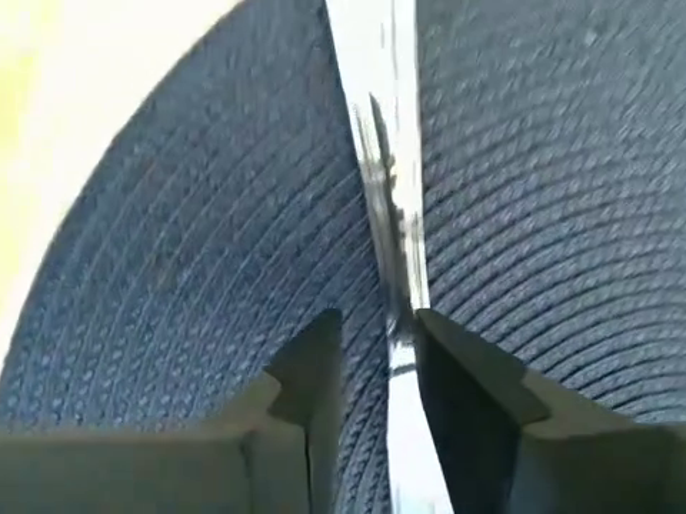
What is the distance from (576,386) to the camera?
13.5 cm

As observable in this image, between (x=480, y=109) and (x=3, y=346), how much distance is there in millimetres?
132

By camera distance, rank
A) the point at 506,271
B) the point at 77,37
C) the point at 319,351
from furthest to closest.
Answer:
1. the point at 506,271
2. the point at 77,37
3. the point at 319,351

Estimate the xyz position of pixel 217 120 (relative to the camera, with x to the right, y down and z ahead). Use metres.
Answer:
(-0.030, -0.032, 0.109)

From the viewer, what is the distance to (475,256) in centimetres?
12.5

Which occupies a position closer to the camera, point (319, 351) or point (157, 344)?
point (319, 351)

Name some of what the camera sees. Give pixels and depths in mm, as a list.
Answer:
- silver knife (375, 130): 111 mm

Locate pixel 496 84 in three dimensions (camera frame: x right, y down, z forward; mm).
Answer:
(39, -43, 117)

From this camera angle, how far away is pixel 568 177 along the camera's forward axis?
124mm

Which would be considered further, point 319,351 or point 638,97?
point 638,97

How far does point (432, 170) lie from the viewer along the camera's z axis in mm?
119

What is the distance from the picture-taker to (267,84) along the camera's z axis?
110 mm

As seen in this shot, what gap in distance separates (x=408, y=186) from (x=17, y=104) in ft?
0.30

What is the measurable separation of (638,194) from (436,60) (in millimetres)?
67

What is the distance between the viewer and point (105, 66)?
0.10m

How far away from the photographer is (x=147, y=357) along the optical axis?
116 millimetres

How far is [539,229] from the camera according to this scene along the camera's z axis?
0.13 meters

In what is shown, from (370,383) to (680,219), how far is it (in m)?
0.10
